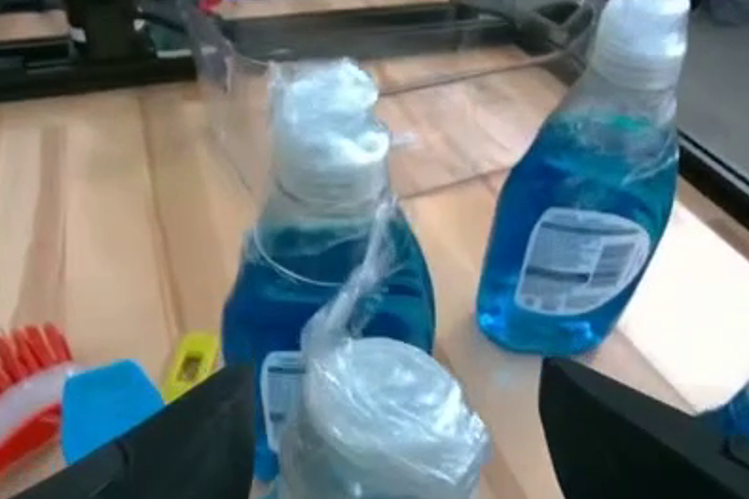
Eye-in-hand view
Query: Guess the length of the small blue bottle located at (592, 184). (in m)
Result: Looks like 0.161 m.
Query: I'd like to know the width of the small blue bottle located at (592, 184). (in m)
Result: I'd estimate 0.064 m.
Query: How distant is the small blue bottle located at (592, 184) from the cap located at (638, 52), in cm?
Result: Looks like 5.1 cm.
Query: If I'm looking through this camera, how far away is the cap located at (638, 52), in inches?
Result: Somewhere near 8.3 in.
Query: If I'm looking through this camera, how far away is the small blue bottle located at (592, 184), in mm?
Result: 239 mm, roughly.
